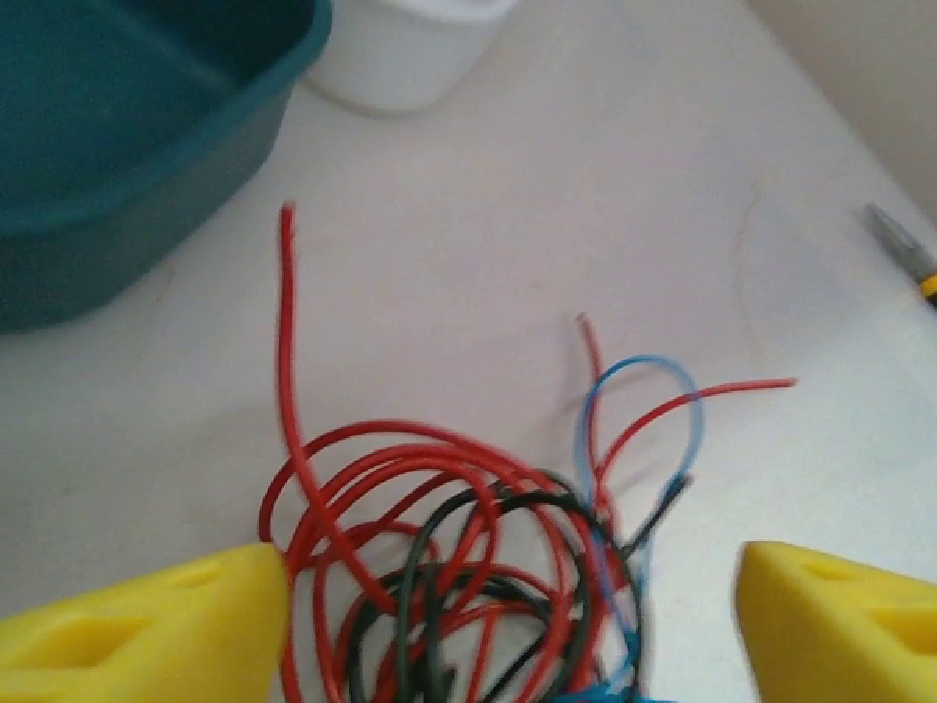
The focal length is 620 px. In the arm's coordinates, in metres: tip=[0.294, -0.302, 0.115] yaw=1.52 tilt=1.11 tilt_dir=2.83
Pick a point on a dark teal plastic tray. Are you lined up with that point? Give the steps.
Dark teal plastic tray: at (147, 81)
Spot straight below the gripper: (352, 653)
Gap right in the picture ≈ -0.101 m
Gap up in the picture ≈ 0.184 m
Picture right, in the arm's axes = (cos(yaw), sin(yaw)) = (cos(1.52), sin(1.52)) = (0.051, 0.999)
Picture up, in the arm's axes = (-sin(yaw), cos(yaw)) = (-0.999, 0.051)
Move = gap right * picture right + gap up * picture up = -0.101 * (0.051, 0.999) + 0.184 * (-0.999, 0.051) = (-0.189, -0.092) m
Goal = tip + move = (0.294, -0.302) + (-0.189, -0.092) = (0.105, -0.394) m
Length of the move = sqrt((-0.189)^2 + (-0.092)^2) = 0.210 m
Lined up (within 0.02 m)? 0.210 >= 0.02, so no
